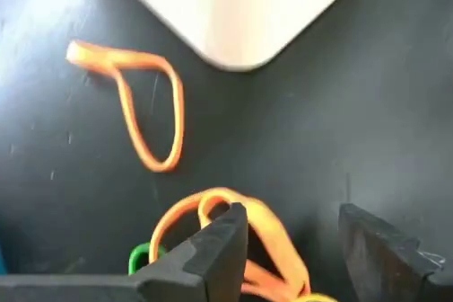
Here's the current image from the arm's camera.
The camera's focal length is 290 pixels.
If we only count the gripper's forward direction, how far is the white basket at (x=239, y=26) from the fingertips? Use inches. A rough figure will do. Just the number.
2
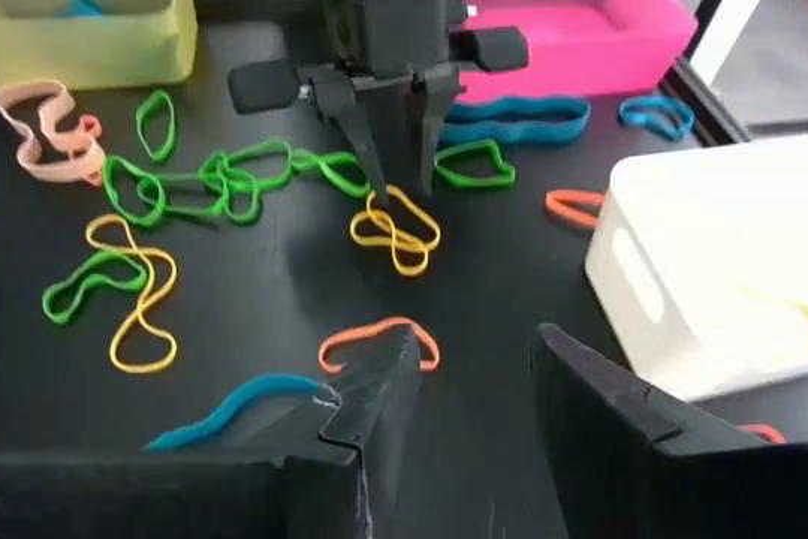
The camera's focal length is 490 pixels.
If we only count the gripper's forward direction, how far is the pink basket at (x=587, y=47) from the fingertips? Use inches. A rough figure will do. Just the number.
15
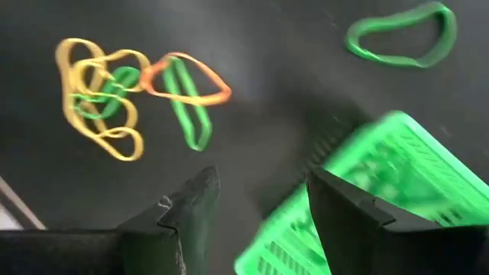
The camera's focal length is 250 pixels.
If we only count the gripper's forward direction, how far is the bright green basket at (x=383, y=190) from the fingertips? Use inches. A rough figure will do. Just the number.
3
